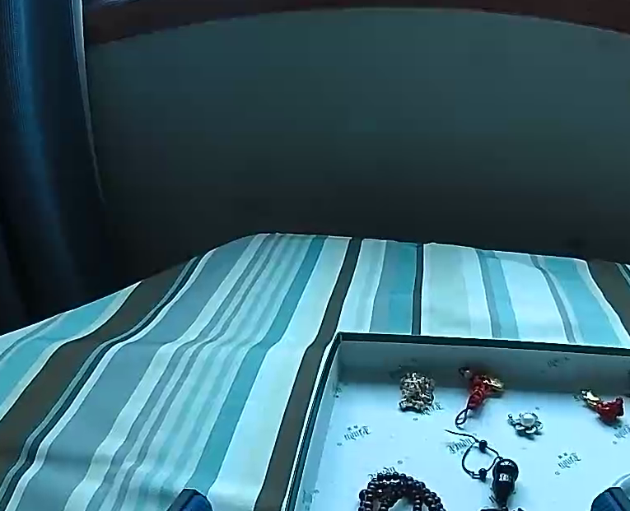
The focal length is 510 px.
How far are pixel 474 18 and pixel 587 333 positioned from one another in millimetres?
544

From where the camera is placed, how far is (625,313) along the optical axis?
0.483m

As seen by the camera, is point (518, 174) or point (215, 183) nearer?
point (518, 174)

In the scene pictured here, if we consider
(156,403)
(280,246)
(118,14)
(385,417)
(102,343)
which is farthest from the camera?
(118,14)

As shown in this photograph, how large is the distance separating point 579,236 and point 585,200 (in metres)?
0.070

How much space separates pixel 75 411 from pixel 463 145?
69.2 centimetres

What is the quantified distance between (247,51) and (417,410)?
694 mm

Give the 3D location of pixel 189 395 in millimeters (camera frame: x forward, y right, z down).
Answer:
(392, -104, 109)

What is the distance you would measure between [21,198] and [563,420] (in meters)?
0.813

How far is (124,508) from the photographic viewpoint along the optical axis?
0.291 m

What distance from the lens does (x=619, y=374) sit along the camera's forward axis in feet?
1.157

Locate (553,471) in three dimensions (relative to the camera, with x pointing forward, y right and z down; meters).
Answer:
(0.285, 0.156, 0.140)

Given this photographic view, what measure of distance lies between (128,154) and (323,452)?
79.8cm

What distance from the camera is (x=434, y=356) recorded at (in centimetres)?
38.3

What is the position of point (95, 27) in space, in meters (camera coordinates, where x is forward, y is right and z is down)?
(0.850, -0.433, -0.456)

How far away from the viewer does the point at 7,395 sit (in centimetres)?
41.0

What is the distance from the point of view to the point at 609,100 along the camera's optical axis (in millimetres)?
719

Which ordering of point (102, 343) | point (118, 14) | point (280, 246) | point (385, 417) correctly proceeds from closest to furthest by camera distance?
point (385, 417)
point (102, 343)
point (280, 246)
point (118, 14)

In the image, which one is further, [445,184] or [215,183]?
[215,183]

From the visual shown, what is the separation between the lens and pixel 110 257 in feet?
3.107

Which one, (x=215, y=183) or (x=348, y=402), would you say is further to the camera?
(x=215, y=183)

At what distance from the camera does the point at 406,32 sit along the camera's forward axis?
29.92 inches

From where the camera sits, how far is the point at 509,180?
816 mm
